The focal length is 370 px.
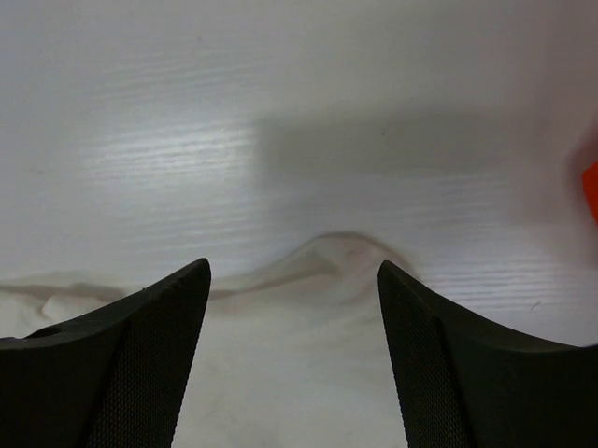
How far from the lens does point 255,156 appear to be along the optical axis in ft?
0.645

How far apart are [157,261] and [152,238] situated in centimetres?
1.5

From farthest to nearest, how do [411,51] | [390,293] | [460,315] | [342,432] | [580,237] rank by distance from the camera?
[342,432]
[580,237]
[411,51]
[390,293]
[460,315]

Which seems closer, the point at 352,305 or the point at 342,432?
the point at 352,305

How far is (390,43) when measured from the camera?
179 mm

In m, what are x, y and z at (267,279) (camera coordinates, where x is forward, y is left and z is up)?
(0.217, 0.023, -0.034)

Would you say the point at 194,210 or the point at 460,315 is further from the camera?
the point at 194,210

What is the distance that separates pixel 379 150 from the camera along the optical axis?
0.194 metres

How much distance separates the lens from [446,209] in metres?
0.202

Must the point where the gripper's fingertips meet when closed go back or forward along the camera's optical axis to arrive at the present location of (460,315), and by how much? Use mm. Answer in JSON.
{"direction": "back", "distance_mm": 59}

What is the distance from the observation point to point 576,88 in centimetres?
18.2

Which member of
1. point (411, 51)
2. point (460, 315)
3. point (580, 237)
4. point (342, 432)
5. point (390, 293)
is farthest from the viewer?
point (342, 432)

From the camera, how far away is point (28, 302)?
0.226 m

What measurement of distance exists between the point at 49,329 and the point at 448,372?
8.6cm

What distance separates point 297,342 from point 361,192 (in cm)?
10.1

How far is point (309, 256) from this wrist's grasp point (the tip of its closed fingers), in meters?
0.063

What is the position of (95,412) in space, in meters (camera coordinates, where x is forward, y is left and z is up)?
(0.071, 0.041, -0.037)

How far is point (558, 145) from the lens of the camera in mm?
190

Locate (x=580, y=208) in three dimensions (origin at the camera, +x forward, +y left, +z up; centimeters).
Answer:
(20.0, -15.1, 0.7)

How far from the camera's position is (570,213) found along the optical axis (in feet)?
0.659

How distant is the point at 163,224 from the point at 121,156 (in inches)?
1.70

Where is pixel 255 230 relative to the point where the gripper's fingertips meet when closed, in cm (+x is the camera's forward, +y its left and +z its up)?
(5.9, 2.3, 1.4)

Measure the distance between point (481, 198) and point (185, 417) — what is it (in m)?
0.235

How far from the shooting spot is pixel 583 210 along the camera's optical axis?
0.200 metres

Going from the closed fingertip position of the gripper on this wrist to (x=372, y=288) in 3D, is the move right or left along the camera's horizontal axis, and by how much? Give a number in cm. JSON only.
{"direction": "right", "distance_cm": 4.4}

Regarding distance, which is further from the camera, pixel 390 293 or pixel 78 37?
pixel 78 37

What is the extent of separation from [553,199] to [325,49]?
0.147 m
